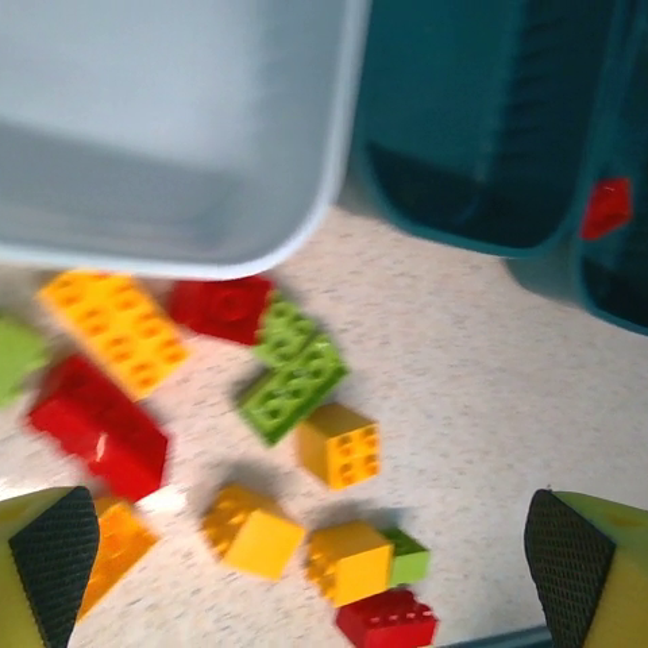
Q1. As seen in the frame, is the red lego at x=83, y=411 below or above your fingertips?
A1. Above.

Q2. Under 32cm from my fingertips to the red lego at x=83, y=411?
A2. Yes.

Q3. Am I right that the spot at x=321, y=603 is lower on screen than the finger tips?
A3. Yes.

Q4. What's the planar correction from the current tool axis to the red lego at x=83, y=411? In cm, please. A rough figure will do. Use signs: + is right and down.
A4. -9, 6

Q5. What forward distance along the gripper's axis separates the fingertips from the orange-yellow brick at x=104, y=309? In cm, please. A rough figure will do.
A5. 13

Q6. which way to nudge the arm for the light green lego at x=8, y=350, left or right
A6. left

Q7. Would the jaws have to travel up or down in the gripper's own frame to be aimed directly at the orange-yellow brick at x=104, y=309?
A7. down

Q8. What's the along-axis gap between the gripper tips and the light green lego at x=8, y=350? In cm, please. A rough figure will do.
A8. 10

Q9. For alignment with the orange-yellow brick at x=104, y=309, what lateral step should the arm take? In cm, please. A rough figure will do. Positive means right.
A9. -9

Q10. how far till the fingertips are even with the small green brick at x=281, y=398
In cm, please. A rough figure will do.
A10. 16

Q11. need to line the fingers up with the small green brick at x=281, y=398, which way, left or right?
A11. left

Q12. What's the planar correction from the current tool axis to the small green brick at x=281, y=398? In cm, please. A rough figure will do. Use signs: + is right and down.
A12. -2, 9

